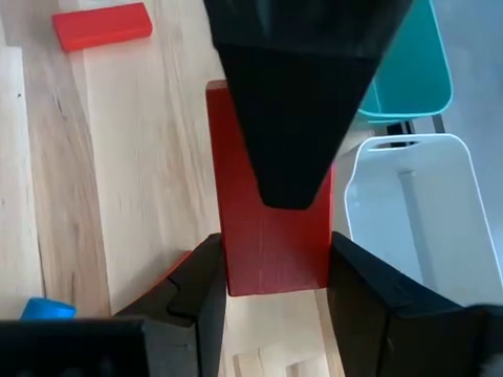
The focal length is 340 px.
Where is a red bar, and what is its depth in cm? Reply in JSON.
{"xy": [115, 24], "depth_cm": 28.4}
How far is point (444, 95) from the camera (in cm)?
33.3
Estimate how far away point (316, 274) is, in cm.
9.5
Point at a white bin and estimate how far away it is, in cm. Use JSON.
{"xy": [409, 214], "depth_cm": 38.7}
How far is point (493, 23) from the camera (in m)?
2.226
